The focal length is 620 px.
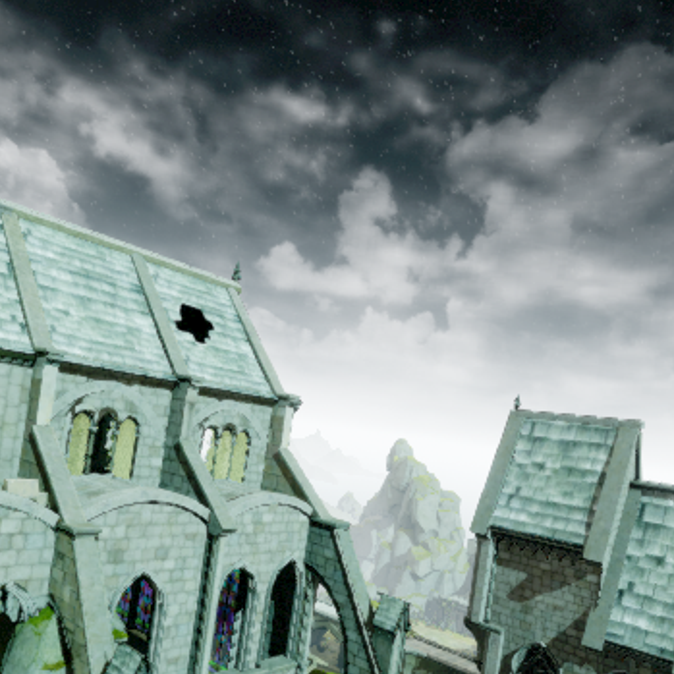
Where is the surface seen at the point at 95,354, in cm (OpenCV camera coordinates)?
(-894, 76, 2246)

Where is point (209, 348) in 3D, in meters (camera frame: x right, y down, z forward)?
(-5.88, 0.71, 28.21)

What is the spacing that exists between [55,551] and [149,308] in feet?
39.9

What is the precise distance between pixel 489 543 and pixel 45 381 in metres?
19.1

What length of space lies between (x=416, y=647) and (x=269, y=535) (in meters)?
38.7

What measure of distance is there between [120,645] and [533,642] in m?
17.5

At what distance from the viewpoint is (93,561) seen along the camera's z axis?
16.7m

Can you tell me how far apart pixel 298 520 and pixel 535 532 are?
988 centimetres

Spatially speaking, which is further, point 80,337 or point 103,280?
point 103,280

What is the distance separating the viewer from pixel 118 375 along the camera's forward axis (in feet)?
75.3

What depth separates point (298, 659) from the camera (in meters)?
25.1

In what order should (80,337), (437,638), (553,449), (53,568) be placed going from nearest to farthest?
(53,568) < (80,337) < (553,449) < (437,638)

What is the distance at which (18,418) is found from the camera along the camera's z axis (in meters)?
19.9

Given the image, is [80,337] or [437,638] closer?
[80,337]

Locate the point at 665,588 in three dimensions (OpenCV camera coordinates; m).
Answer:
(12.37, 9.61, 22.99)

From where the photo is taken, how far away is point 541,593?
81.7ft

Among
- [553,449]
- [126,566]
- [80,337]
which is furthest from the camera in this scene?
[553,449]

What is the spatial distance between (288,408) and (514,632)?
45.5 feet

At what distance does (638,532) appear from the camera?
2474 centimetres

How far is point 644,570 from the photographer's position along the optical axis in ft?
77.9

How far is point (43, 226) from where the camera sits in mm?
25462

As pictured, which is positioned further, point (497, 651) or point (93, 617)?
point (497, 651)

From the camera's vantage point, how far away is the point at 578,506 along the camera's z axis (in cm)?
2515
